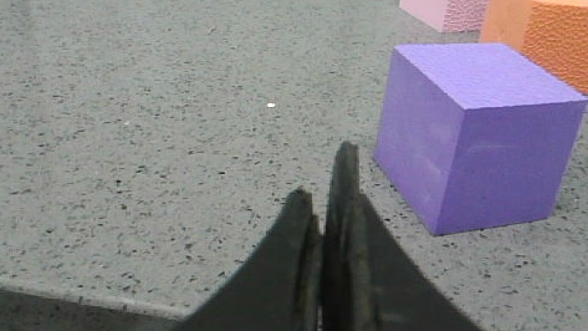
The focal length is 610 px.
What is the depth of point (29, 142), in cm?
27.1
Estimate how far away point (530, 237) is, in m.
0.256
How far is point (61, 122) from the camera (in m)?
0.289
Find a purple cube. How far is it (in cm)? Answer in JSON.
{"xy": [477, 135], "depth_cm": 23.1}
